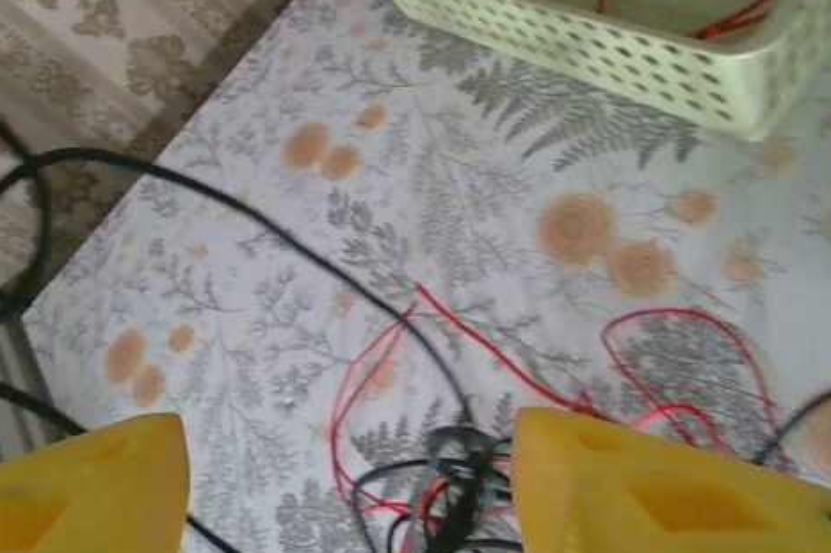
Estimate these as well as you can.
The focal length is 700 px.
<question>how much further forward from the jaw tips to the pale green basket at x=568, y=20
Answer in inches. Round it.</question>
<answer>11 inches.</answer>
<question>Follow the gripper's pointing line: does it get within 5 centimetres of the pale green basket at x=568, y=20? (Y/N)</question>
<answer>N.</answer>
